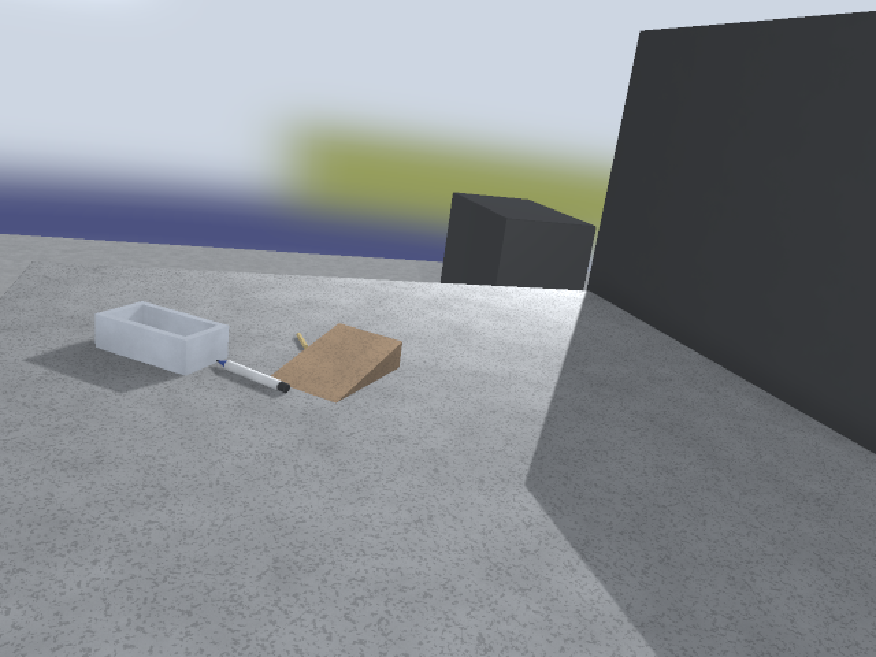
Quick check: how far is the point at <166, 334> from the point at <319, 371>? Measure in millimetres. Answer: 162 millimetres.
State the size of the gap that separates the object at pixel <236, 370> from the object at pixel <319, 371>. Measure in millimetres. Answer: 8 millimetres.
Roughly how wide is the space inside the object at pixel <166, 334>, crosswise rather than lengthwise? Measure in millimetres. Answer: 50 millimetres.
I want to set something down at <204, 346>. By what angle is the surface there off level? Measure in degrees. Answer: 90°.
